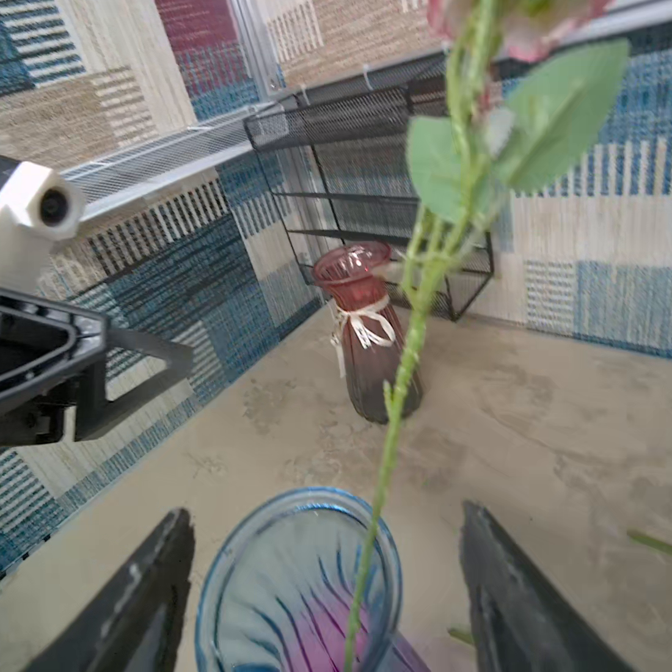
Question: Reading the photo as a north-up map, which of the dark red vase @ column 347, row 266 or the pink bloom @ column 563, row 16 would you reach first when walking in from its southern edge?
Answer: The dark red vase.

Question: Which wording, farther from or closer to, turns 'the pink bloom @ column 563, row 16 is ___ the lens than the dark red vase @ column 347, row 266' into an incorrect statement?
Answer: Farther from.

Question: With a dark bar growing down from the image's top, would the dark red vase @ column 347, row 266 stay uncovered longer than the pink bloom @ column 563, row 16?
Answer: Yes.

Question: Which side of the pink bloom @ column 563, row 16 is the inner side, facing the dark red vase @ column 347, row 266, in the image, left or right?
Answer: Left.

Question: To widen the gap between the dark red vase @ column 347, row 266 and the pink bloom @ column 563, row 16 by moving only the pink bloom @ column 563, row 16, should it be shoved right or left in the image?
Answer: Right.

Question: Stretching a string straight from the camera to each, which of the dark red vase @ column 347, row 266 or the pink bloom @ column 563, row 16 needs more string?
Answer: The dark red vase.

